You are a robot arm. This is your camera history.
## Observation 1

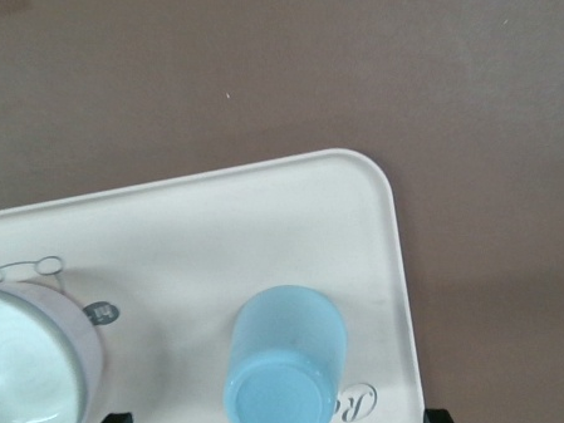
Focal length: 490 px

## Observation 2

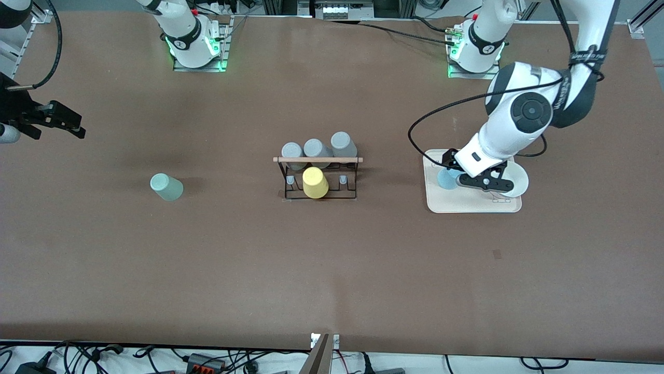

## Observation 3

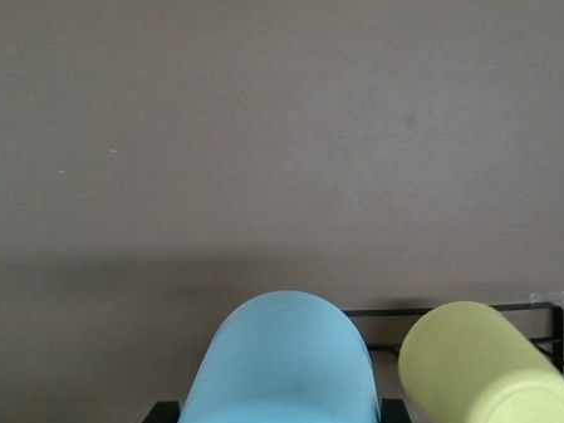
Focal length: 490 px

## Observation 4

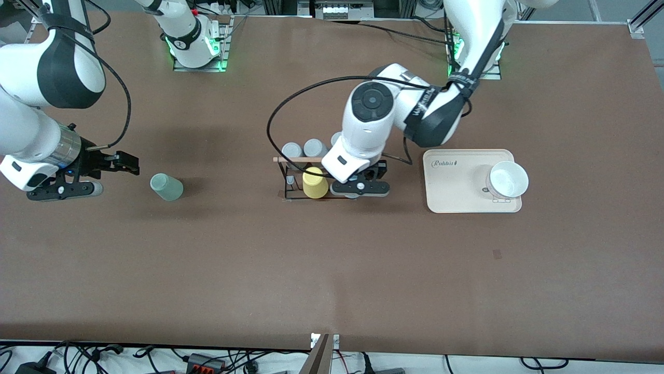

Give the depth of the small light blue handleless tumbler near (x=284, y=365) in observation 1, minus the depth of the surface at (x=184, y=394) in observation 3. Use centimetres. -13.7
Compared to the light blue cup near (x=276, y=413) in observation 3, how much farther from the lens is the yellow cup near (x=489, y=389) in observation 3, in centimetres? 8.5
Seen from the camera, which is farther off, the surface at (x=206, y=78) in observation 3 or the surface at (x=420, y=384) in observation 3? surface at (x=206, y=78) in observation 3
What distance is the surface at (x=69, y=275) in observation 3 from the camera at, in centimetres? 36.6
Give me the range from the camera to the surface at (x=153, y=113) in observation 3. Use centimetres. 36.2
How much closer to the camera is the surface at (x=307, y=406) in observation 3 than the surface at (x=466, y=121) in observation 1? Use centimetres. 17.3
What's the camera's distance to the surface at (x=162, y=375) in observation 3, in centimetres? 36.8
